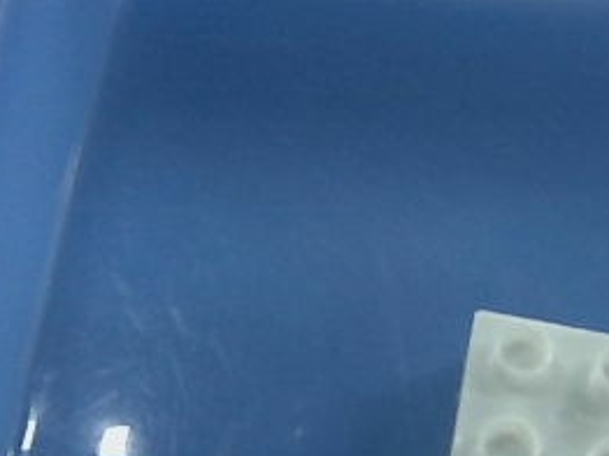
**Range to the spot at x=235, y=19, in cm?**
Roughly 23.0 cm.

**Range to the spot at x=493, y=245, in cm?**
Roughly 20.0 cm.

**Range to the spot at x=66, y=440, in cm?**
Roughly 18.0 cm.

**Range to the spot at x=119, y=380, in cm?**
Roughly 18.5 cm.

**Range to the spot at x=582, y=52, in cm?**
Roughly 22.5 cm.

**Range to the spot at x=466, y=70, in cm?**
Roughly 22.3 cm.

